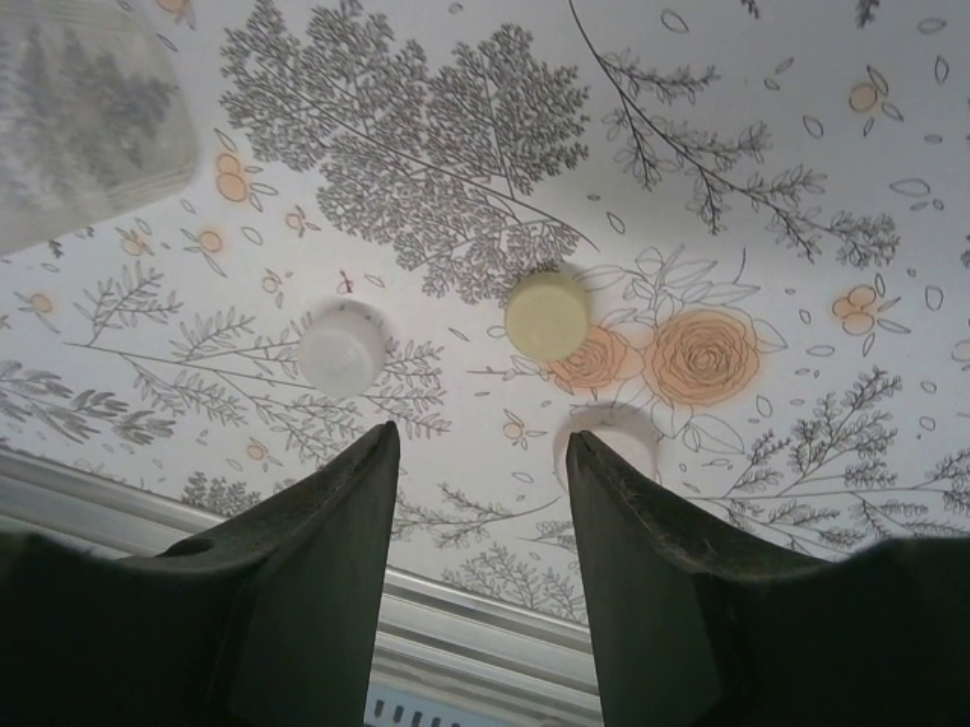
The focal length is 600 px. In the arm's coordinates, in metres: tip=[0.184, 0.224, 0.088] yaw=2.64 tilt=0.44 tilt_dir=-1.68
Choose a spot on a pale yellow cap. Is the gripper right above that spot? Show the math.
Pale yellow cap: pixel (547, 311)
Where the gripper would land: (517, 330)
Offset right in the image ~ 0.010 m
Offset up in the image ~ 0.008 m
Image right, in the arm's axes = (cos(yaw), sin(yaw)) = (cos(2.64), sin(2.64)) = (-0.877, 0.481)
Image up, in the arm's axes = (-sin(yaw), cos(yaw)) = (-0.481, -0.877)
Move = offset right * image right + offset up * image up = 0.010 * (-0.877, 0.481) + 0.008 * (-0.481, -0.877) = (-0.013, -0.002) m
New position = tip + move = (0.184, 0.224) + (-0.013, -0.002) = (0.171, 0.222) m
Length of the move = sqrt((-0.013)**2 + (-0.002)**2) = 0.013 m
Lined up (within 0.02 m)? 0.013 < 0.02, so yes
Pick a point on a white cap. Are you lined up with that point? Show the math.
White cap: pixel (341, 355)
Where the gripper would land: (517, 330)
Offset right in the image ~ -0.064 m
Offset up in the image ~ -0.014 m
Image right, in the arm's axes = (cos(yaw), sin(yaw)) = (cos(2.64), sin(2.64)) = (-0.877, 0.481)
Image up, in the arm's axes = (-sin(yaw), cos(yaw)) = (-0.481, -0.877)
Move = offset right * image right + offset up * image up = -0.064 * (-0.877, 0.481) + (-0.014) * (-0.481, -0.877) = (0.063, -0.019) m
New position = tip + move = (0.184, 0.224) + (0.063, -0.019) = (0.247, 0.205) m
Length of the move = sqrt(0.063**2 + (-0.019)**2) = 0.066 m
Lined up (within 0.02 m)? 0.066 >= 0.02, so no
